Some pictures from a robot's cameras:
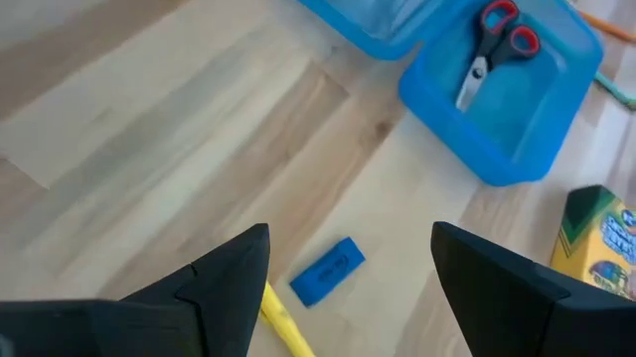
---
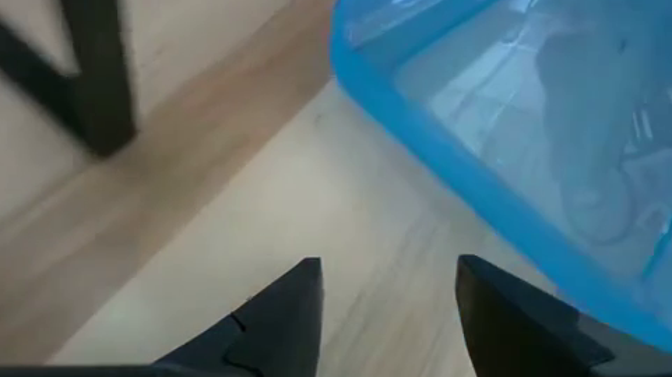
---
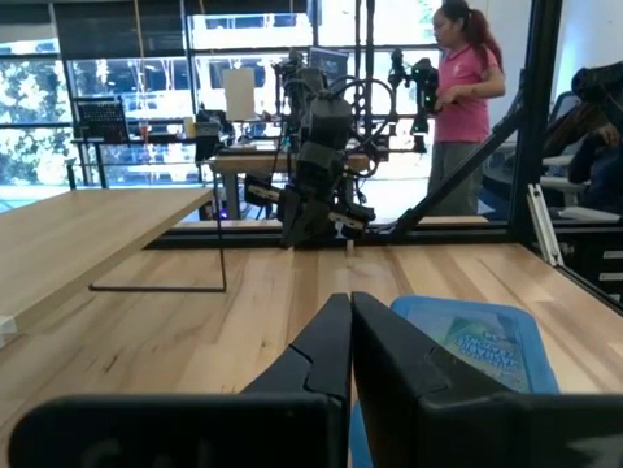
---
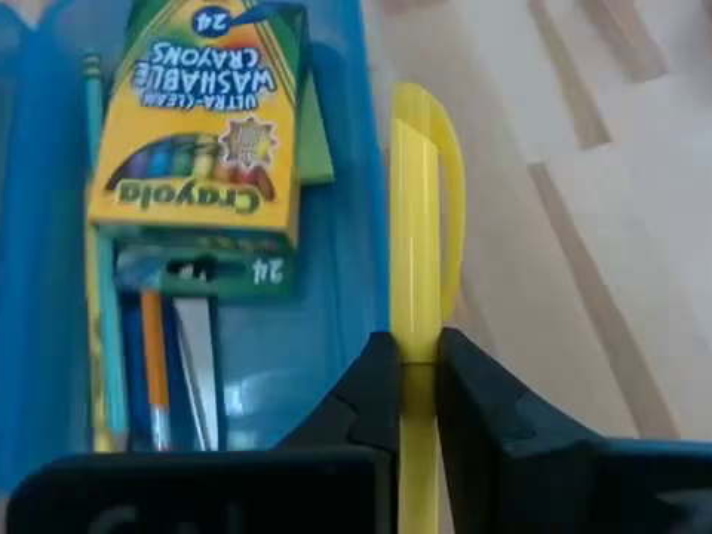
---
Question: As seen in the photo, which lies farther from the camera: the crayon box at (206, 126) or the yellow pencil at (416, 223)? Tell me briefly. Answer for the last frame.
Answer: The crayon box.

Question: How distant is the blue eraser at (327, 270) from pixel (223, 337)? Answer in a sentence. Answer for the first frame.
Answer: That's roughly 142 mm.

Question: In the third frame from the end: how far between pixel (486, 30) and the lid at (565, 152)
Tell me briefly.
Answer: Close to 55 mm.

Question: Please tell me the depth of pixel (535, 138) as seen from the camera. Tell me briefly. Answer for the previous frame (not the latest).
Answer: Somewhere near 698 mm.

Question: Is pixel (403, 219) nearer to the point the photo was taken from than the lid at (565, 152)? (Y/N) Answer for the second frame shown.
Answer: Y

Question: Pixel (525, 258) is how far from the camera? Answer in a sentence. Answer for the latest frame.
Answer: Its depth is about 212 mm.

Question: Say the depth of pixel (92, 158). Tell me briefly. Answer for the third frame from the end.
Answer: About 107 mm.

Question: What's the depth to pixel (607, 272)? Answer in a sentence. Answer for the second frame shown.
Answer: Its depth is about 139 mm.

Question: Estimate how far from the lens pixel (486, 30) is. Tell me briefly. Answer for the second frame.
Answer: Close to 173 mm.

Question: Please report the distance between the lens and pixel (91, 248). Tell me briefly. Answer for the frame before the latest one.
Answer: Roughly 320 mm from the viewpoint.

